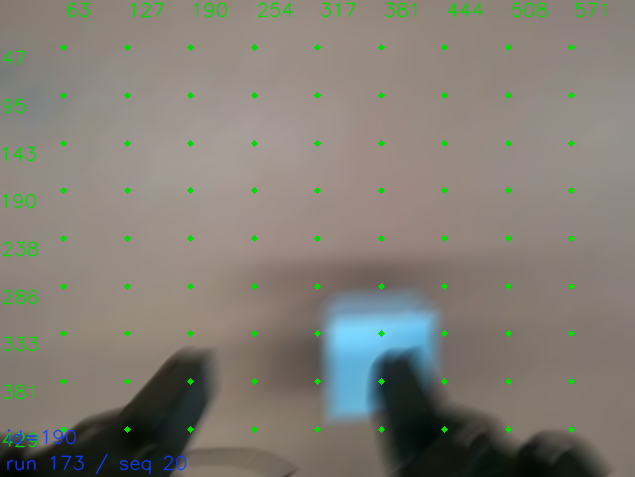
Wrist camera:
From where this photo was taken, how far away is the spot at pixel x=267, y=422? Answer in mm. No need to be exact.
287
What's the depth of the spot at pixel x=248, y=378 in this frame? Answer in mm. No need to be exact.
284
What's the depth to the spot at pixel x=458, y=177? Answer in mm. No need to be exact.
274
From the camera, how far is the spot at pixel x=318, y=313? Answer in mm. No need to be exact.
280
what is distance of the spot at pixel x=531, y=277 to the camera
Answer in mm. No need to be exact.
282
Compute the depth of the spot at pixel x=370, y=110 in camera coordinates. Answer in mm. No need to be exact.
268
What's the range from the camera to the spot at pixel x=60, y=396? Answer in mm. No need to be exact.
282
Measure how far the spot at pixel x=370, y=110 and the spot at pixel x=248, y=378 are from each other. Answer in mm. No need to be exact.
212
